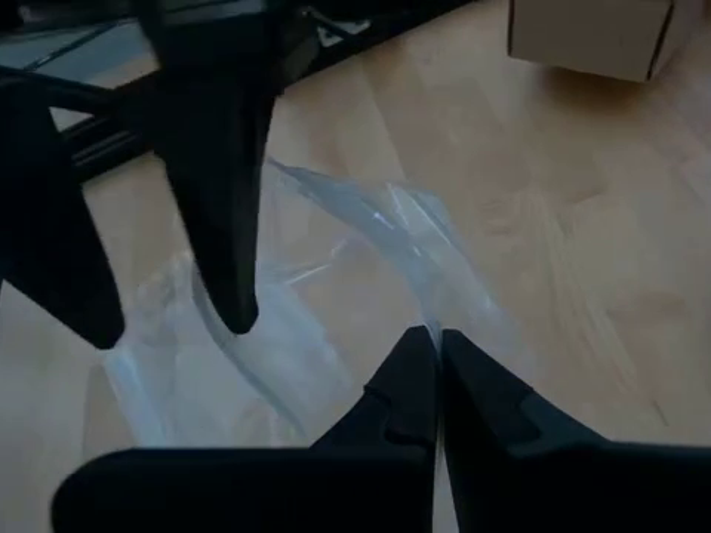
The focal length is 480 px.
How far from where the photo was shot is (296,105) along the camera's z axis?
0.469 meters

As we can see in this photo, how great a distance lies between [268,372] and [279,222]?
12.7 cm

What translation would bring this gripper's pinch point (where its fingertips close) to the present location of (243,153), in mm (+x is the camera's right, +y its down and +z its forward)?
(-42, -44, 1)

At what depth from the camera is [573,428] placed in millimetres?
60

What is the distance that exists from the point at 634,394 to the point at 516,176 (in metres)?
0.168

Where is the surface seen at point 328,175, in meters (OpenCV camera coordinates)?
(-0.022, -0.077, 0.410)

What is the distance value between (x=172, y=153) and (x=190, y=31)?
0.023m

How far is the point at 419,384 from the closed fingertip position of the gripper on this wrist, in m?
0.034

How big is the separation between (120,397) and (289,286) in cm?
15.8

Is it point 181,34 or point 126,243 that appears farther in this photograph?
point 126,243

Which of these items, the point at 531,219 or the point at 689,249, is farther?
the point at 531,219

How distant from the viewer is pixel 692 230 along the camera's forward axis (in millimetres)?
284

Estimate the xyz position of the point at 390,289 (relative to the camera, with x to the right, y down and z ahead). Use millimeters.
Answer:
(25, 16, 341)

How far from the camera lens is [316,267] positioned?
0.372 metres

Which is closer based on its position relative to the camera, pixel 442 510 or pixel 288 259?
pixel 442 510

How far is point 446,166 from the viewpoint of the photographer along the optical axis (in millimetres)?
372

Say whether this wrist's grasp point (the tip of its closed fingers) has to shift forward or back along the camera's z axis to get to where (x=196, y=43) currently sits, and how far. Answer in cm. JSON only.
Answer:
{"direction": "back", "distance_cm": 1.9}

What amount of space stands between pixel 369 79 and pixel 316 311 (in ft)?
0.765

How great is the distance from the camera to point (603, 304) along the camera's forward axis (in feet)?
0.931

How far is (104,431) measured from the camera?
14.67 inches

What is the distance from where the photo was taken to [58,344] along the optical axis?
0.434 metres

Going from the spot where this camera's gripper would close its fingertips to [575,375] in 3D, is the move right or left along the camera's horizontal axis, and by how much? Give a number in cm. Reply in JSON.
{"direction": "right", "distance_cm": 11.1}

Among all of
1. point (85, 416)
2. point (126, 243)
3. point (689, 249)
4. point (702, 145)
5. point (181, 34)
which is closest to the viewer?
point (181, 34)

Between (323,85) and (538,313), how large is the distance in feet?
1.003

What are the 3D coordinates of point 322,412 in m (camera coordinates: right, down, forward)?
(-0.021, 0.096, 0.317)

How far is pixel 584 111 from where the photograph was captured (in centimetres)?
35.1

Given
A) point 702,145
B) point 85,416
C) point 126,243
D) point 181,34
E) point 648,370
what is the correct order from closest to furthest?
point 181,34 → point 648,370 → point 702,145 → point 85,416 → point 126,243
